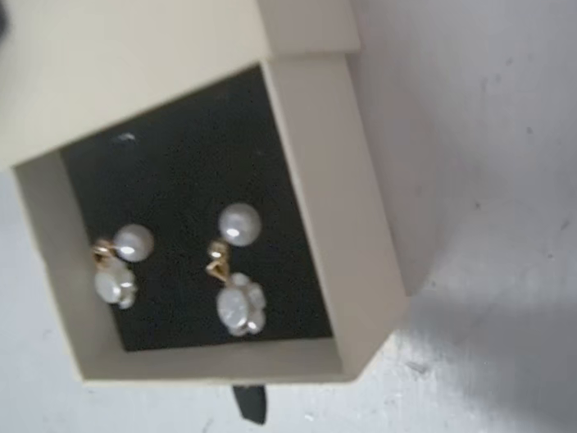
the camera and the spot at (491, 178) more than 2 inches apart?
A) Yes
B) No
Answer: A
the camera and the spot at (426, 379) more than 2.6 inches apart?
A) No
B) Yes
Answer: B
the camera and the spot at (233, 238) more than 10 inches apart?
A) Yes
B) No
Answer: B
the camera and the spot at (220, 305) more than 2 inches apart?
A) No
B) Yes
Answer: B
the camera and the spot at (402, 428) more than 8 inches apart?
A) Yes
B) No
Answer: B
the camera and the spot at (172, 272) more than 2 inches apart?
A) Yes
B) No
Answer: A
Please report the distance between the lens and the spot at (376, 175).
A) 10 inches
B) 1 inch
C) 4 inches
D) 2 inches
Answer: C
